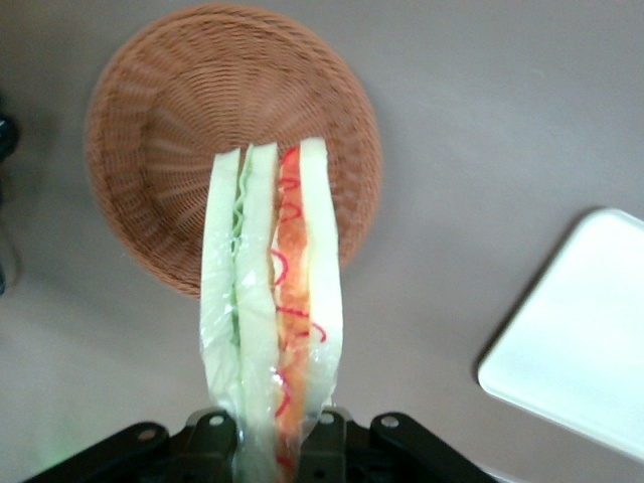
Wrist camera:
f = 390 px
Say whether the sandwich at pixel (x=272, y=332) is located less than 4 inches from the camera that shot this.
No

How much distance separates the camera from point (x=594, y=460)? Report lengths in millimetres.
538 millimetres

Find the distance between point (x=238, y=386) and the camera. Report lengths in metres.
0.123 metres

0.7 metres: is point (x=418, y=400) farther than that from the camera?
No

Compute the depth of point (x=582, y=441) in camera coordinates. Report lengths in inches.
20.8 inches

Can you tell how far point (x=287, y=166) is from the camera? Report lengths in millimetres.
159 millimetres

